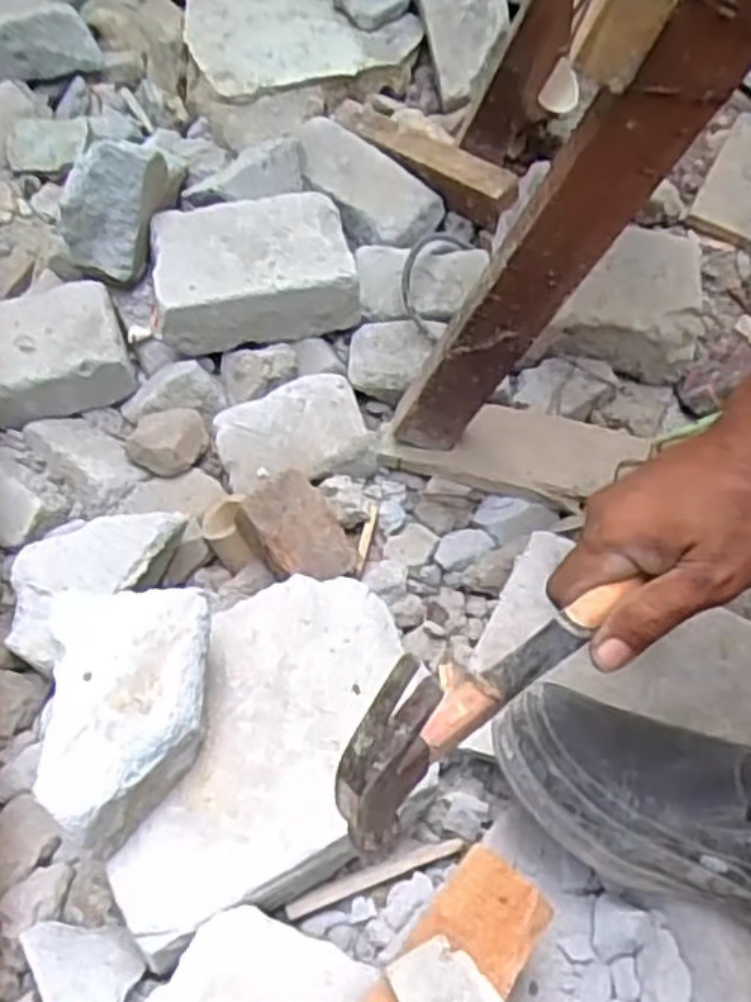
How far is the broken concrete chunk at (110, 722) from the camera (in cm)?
57.5
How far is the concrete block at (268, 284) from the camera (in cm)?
89.6
